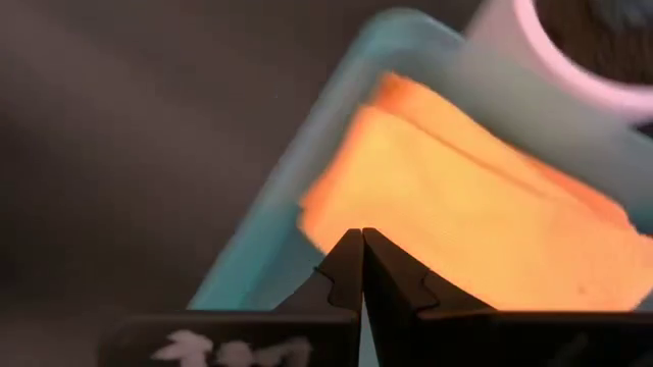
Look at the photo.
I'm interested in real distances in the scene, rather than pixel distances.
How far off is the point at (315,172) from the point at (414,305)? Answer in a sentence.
It's about 5.7 in.
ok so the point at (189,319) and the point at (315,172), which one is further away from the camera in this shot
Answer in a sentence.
The point at (315,172) is more distant.
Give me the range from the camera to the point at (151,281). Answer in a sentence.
The point at (151,281) sits about 7.7 in away.
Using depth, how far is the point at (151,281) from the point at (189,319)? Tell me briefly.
approx 7.5 in
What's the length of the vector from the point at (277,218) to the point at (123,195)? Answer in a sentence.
I get 3.8 in.
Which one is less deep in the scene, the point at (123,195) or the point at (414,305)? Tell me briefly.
The point at (414,305).
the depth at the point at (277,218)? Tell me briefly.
Estimated at 7.8 in.
